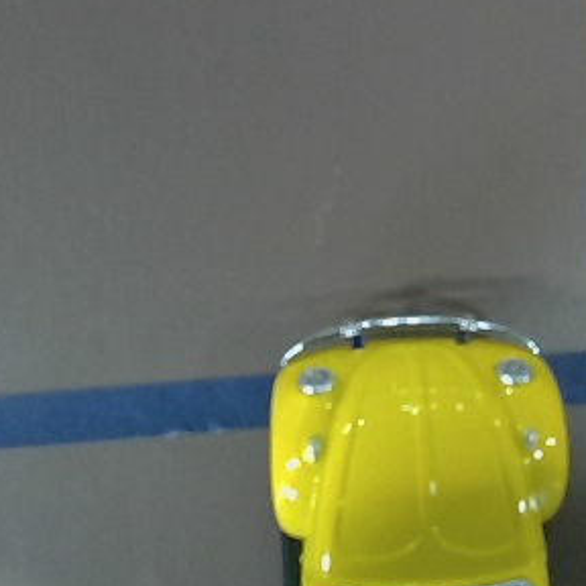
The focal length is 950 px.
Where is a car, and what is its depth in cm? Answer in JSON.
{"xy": [422, 554], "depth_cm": 13.7}
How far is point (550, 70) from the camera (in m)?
0.167
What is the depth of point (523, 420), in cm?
14.7
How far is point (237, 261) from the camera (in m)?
0.172
